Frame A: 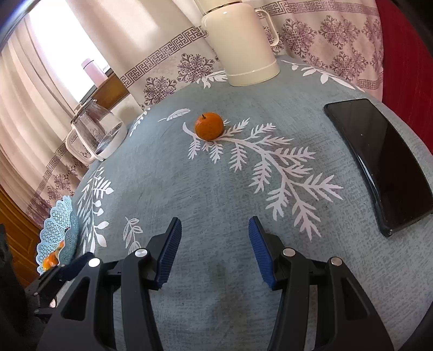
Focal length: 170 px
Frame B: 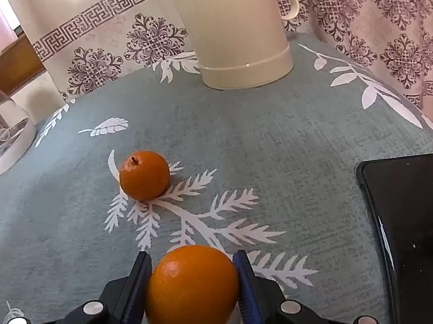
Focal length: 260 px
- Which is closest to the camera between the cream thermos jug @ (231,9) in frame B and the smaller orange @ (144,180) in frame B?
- The smaller orange
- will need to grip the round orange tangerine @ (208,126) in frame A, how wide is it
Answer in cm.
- 4 centimetres
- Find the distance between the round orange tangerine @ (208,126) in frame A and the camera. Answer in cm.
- 21 centimetres
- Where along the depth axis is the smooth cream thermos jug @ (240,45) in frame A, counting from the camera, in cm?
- 24 centimetres
